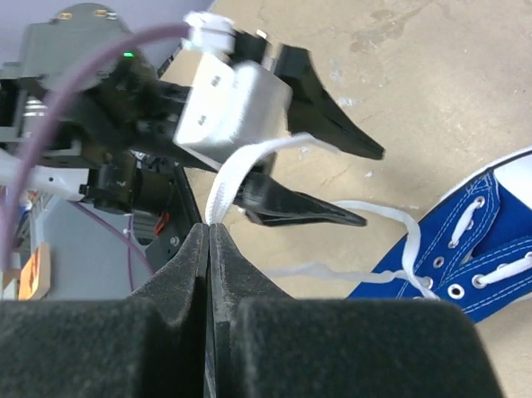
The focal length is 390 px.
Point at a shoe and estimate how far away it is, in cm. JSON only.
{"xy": [501, 253], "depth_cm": 24.9}
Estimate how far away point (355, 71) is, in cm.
41.5
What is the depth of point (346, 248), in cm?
38.5
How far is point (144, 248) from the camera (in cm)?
63.8
